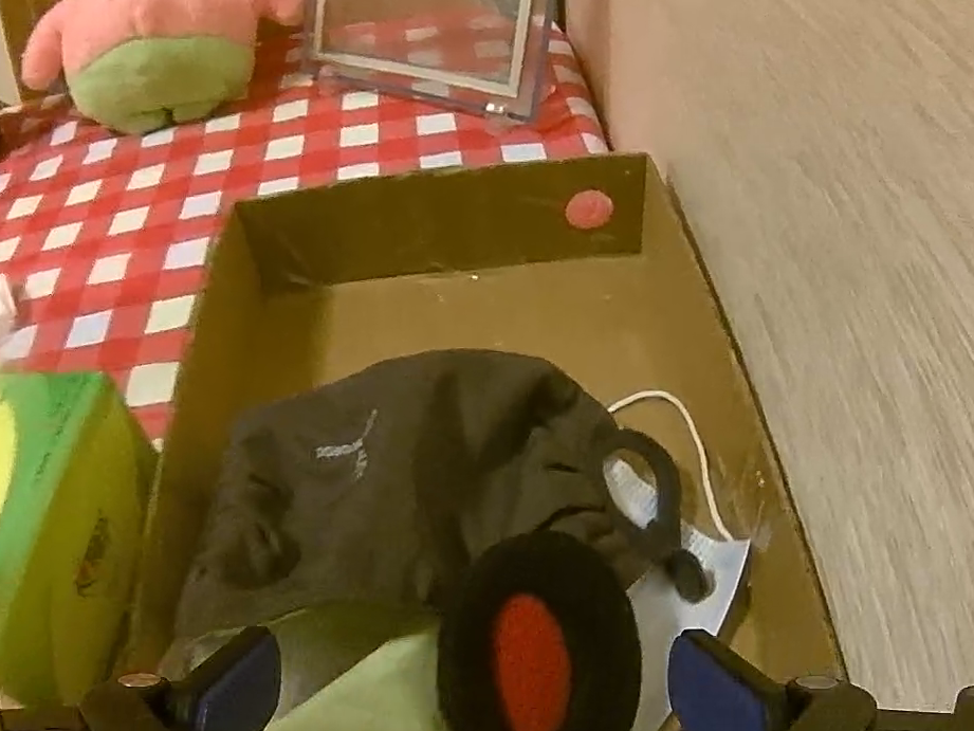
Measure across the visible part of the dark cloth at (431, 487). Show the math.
Actual size: about 14.9 cm
Edge pixels: (203, 533), (603, 454)
Size in the image = sqrt((603 - 203)^2 + (533 - 454)^2) = 408 px
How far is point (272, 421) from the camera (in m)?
0.292
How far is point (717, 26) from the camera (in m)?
0.268
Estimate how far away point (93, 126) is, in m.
0.597
